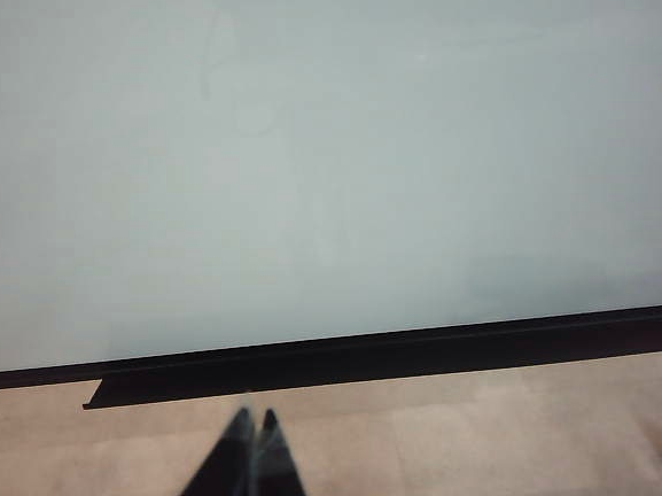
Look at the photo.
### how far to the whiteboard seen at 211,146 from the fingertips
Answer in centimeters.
37

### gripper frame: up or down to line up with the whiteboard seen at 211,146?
down

